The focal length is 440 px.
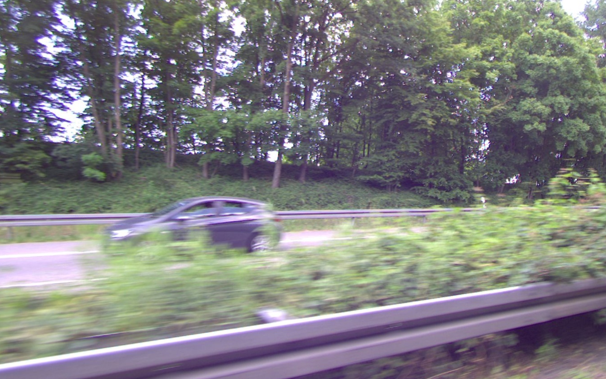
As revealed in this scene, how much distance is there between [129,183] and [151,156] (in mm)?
3403

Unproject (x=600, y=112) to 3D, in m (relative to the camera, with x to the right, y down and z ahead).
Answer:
(18.70, -4.62, 26.37)

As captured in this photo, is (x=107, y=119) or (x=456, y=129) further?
(x=456, y=129)

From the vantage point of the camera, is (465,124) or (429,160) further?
(429,160)

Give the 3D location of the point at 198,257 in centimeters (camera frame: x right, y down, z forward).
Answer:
(-241, 152, 1062)

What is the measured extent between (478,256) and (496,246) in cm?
28

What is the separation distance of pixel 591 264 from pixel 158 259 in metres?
8.87

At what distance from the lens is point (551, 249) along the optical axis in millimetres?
3218

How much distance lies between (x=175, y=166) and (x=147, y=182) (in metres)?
3.11

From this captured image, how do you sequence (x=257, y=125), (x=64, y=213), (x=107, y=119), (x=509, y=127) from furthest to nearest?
(x=509, y=127)
(x=107, y=119)
(x=257, y=125)
(x=64, y=213)

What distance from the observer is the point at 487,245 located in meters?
3.86

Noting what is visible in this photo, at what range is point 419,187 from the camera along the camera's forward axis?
2564 cm

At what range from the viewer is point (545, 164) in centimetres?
2878

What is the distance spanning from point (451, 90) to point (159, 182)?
15.2 m

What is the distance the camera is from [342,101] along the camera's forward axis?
979 inches

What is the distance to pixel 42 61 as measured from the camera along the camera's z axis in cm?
2144

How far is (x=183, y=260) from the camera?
10228 mm

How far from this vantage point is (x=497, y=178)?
27.4m

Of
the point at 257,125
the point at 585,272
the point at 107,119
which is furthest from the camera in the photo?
the point at 107,119

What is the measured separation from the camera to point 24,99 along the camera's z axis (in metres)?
18.6

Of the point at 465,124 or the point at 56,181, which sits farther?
the point at 465,124

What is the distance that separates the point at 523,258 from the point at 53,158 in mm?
20793

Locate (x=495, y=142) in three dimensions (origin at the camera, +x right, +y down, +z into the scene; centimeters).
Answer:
(1229, -285, 2730)
